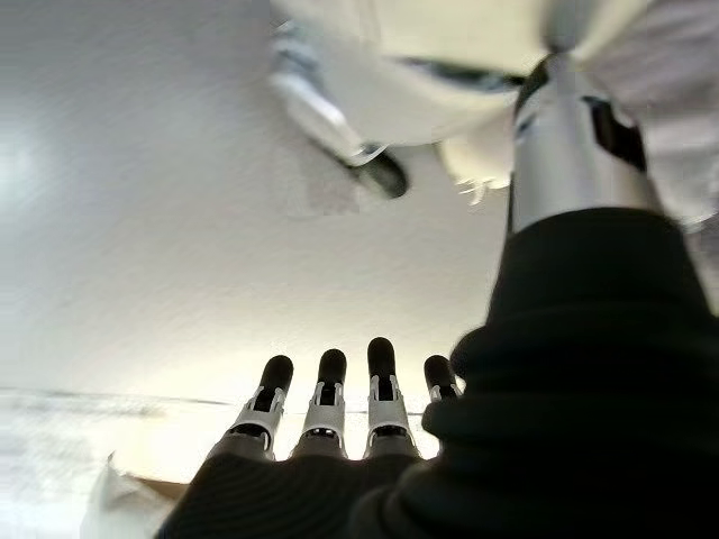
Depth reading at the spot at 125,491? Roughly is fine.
45 cm
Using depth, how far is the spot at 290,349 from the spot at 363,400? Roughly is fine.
15 cm
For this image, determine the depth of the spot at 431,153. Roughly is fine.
47 cm
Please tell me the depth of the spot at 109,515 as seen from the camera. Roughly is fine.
43 cm
